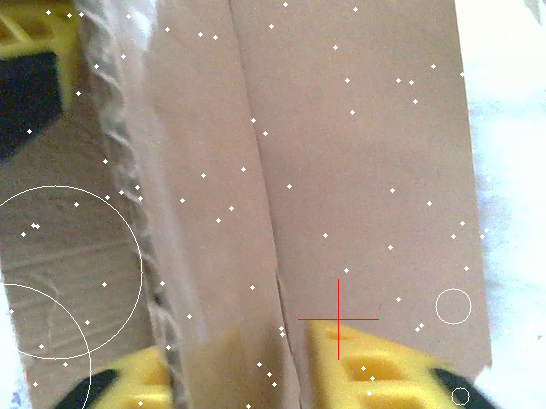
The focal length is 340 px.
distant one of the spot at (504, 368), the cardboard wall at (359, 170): The spot at (504, 368).
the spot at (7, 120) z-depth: 11.0cm.
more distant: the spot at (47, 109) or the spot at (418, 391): The spot at (47, 109).
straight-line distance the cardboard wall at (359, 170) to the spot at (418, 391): 8.8cm.
